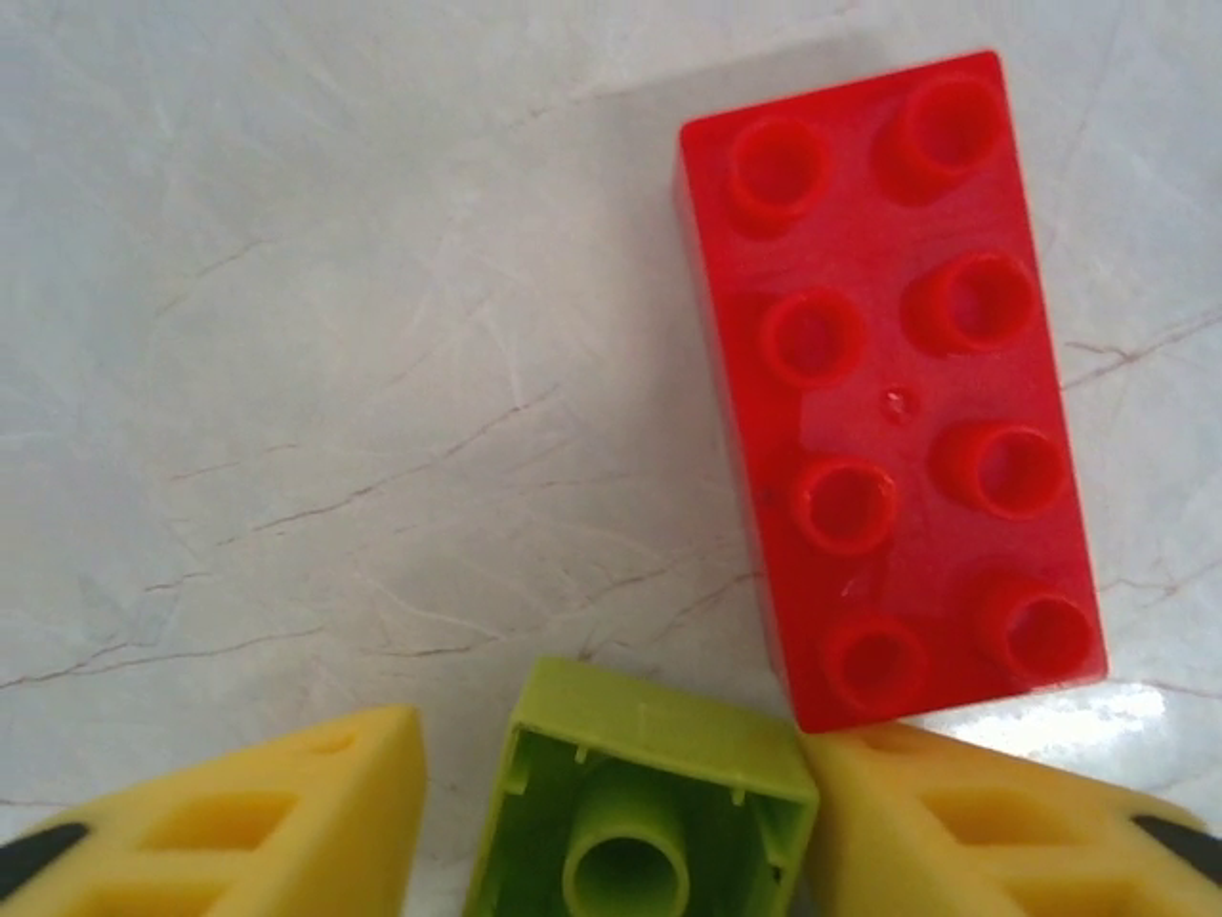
So how long's the red brick at (890,381), in inches?
Answer:
2.4
What depth does the camera see the small green brick at (640,812) at, in inches?
Answer:
3.1
Across, is the red brick at (890,381) bigger than 0.5 inches? (yes/no)
Answer:
yes
what is distance of the red brick at (890,381) to the camera
Use inches.
Answer:
2.9
